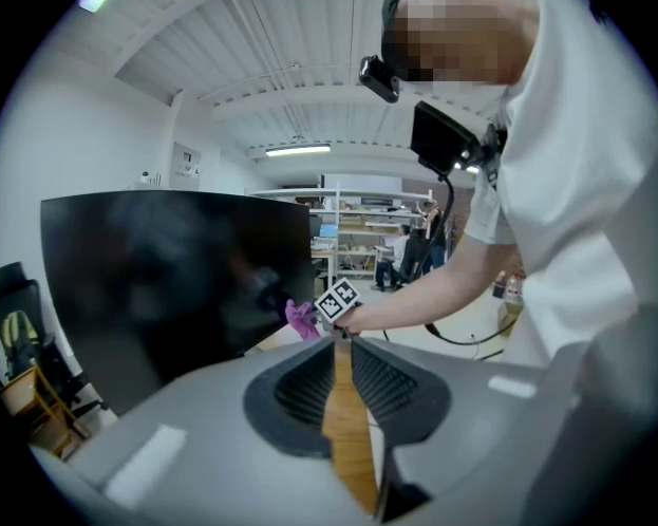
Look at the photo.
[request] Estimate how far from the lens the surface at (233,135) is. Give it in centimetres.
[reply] It's roughly 216.3 centimetres from the lens.
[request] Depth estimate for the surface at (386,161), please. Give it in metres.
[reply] Depth: 2.873 metres.
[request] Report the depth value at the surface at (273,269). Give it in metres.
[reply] Its depth is about 0.382 metres.
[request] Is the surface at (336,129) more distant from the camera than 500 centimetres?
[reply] no
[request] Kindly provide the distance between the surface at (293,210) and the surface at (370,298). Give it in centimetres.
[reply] About 209.1 centimetres.
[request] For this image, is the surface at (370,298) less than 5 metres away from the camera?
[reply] yes
